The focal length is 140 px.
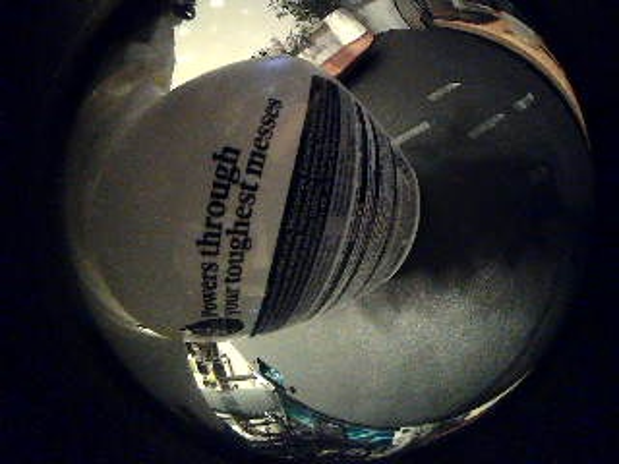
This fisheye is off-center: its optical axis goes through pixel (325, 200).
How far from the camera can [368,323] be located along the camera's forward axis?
9.6 centimetres

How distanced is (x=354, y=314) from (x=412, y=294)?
5.6 cm

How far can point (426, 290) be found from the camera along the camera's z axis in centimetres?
8.1

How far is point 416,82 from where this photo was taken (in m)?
0.152

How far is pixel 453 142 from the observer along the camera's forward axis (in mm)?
102

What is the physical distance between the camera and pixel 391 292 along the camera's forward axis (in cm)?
9.7

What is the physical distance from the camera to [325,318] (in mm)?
122

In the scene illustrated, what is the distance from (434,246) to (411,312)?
2.11 inches

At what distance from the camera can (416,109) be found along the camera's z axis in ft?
0.460

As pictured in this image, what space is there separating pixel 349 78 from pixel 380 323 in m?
0.450

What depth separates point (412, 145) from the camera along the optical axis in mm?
131

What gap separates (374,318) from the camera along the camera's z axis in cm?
9.6

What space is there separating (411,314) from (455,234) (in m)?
0.068

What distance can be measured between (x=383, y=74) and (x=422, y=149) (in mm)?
203

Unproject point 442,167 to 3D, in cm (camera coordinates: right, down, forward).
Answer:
(9.9, -2.5, 10.5)

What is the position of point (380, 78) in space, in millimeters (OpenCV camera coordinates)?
(96, -218, 212)

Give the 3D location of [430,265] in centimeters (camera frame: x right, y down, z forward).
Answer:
(7.6, 5.2, 8.7)
